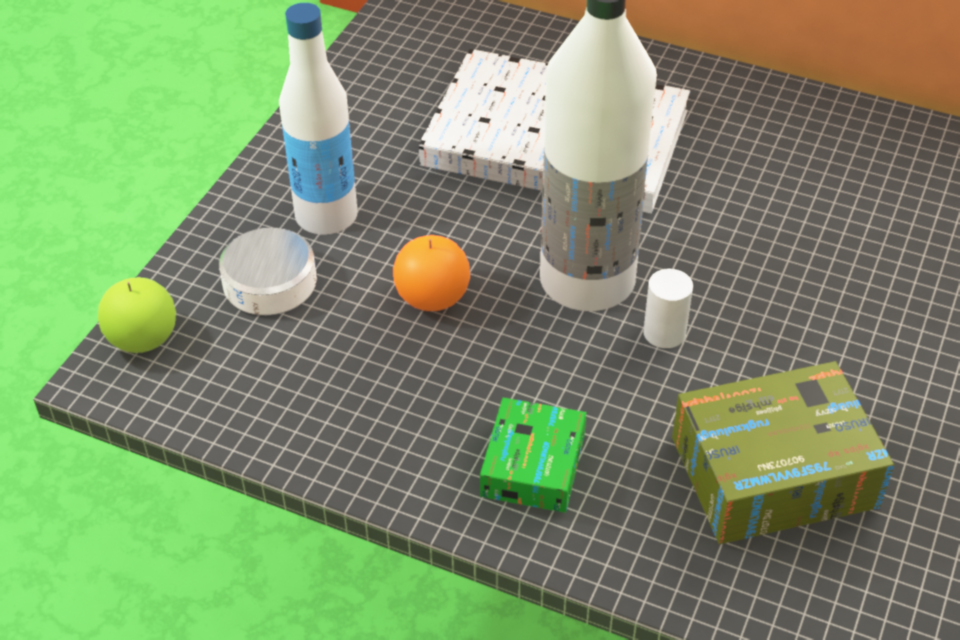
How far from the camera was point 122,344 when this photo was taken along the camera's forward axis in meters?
1.244

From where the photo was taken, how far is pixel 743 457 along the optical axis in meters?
1.119

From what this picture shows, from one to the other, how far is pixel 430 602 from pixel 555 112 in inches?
32.81

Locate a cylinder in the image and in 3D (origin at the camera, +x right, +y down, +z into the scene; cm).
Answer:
(667,308), at (16.0, -1.0, 123.6)

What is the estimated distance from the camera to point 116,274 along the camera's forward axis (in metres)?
2.196

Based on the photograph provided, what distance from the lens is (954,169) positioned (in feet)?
4.692

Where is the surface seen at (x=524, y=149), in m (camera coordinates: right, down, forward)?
(0.043, -0.166, 1.415)

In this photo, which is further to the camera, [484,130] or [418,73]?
[418,73]

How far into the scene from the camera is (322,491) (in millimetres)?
1172

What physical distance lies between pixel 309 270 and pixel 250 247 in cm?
6.1

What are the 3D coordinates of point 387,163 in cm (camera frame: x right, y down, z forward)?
(-9.2, -15.6, 144.3)

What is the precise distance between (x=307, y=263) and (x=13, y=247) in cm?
109.8

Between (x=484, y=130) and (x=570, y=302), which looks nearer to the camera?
(x=570, y=302)

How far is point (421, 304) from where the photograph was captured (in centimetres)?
127.7

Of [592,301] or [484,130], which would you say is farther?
[484,130]

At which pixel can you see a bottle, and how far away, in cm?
(316, 129), 128.0 cm

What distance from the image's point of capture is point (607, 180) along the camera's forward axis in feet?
3.903

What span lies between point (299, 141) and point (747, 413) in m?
0.463

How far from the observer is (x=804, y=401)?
1.156 m
